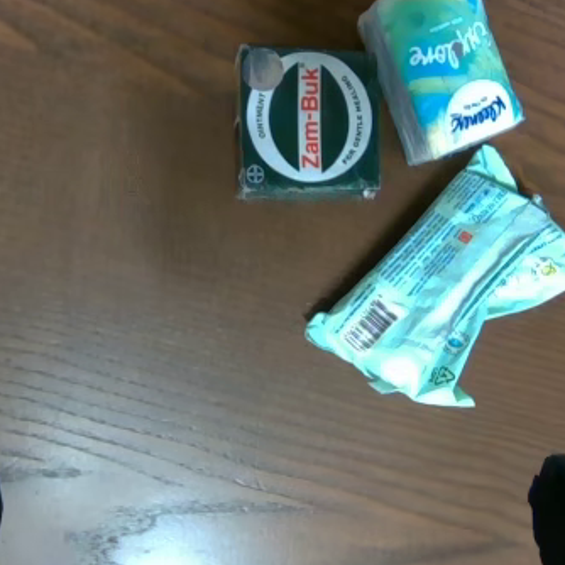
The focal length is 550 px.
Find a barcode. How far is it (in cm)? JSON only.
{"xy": [378, 320], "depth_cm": 24.4}
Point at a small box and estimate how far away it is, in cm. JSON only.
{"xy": [310, 88], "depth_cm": 23.8}
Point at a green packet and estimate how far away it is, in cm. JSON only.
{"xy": [486, 259], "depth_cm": 24.1}
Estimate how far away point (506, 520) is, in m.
0.284
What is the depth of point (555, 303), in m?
0.284
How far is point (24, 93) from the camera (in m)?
0.245
